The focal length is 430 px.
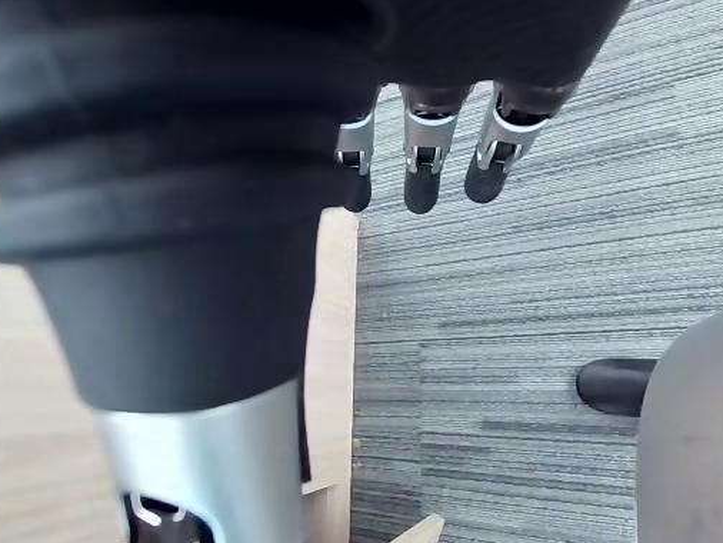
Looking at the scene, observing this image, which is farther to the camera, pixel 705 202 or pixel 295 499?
pixel 705 202

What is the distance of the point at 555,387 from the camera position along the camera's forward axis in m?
0.546

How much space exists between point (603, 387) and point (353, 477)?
14.90 inches

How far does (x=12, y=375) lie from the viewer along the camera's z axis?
0.257 meters

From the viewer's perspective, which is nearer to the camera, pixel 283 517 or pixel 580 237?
pixel 283 517

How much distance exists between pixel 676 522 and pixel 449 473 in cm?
45.6

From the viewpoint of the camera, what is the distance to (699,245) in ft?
1.674

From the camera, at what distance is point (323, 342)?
0.636 metres

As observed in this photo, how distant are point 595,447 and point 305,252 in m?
0.578

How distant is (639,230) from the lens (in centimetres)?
54.5

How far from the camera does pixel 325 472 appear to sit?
603 mm

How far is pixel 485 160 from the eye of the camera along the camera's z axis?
0.542ft

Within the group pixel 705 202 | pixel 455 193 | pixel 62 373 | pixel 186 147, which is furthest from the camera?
pixel 455 193

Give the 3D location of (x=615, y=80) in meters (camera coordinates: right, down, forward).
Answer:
(0.337, -0.253, 0.600)

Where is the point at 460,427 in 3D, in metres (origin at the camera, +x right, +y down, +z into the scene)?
(0.139, 0.220, 0.589)

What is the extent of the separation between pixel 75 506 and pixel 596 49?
0.368 metres

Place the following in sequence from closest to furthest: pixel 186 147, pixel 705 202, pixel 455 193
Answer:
pixel 186 147 → pixel 705 202 → pixel 455 193

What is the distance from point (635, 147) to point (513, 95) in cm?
55.9

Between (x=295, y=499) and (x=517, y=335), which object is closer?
(x=295, y=499)

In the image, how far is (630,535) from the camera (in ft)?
1.546

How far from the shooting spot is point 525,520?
523 millimetres

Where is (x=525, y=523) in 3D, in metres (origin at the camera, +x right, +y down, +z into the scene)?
(0.208, 0.321, 0.522)

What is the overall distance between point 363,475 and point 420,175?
58.4 centimetres
